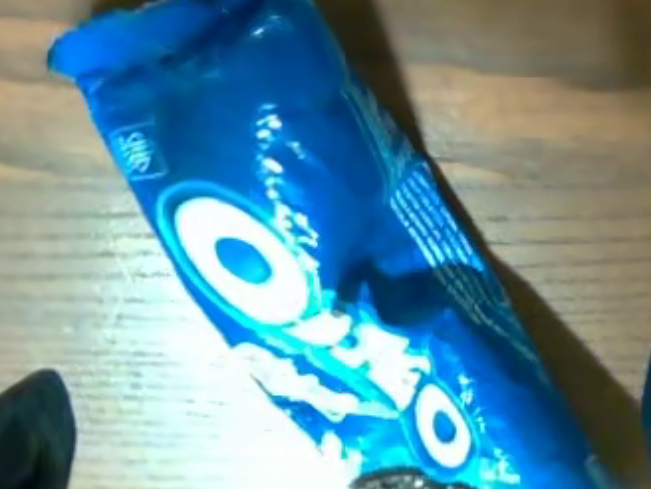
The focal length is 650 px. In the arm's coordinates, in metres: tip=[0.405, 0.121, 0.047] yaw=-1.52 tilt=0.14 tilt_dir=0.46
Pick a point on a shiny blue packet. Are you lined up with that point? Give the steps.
Shiny blue packet: at (342, 283)
Where the gripper would land: (346, 337)
Offset right in the picture ≈ 0.000 m
Offset up in the picture ≈ 0.011 m
Picture right, in the arm's axes = (cos(yaw), sin(yaw)) = (cos(-1.52), sin(-1.52)) = (0.051, -0.999)
Picture up, in the arm's axes = (-sin(yaw), cos(yaw)) = (0.999, 0.051)
Move = offset right × picture right + offset up × picture up = 0.000 × (0.051, -0.999) + 0.011 × (0.999, 0.051) = (0.011, 0.001) m
New position = tip + move = (0.405, 0.121) + (0.011, 0.001) = (0.416, 0.122) m
Length of the move = √(0.011² + 0.001²) = 0.011 m
Lined up (within 0.02 m)? 0.011 < 0.02, so yes
